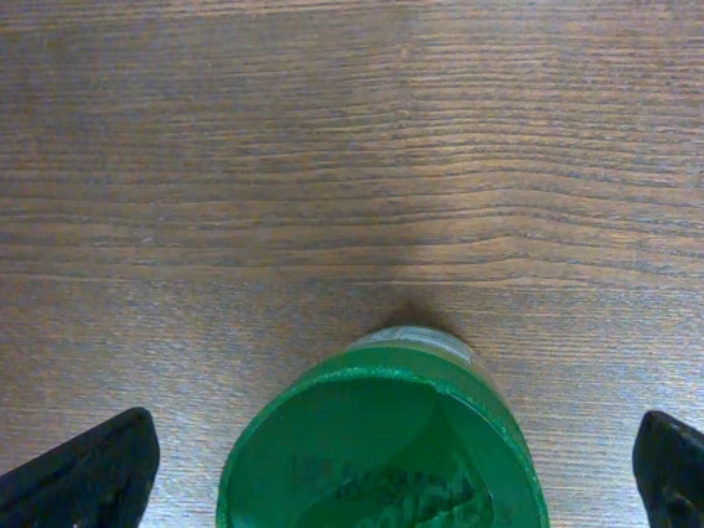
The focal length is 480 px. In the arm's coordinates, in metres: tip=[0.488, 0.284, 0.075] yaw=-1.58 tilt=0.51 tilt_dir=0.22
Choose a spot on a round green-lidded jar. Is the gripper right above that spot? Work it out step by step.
Round green-lidded jar: at (383, 446)
Where the gripper would land: (389, 437)
Gap right in the picture ~ -0.001 m
Gap up in the picture ~ 0.000 m
Picture right, in the arm's axes = (cos(yaw), sin(yaw)) = (cos(-1.58), sin(-1.58)) = (-0.009, -1.000)
Picture up, in the arm's axes = (-sin(yaw), cos(yaw)) = (1.000, -0.009)
Move = gap right * picture right + gap up * picture up = -0.001 * (-0.009, -1.000) + 0.000 * (1.000, -0.009) = (0.000, 0.001) m
New position = tip + move = (0.488, 0.284) + (0.000, 0.001) = (0.488, 0.285) m
Distance to move = sqrt(0.000**2 + 0.001**2) = 0.001 m
Lined up (within 0.02 m)? 0.001 < 0.02, so yes
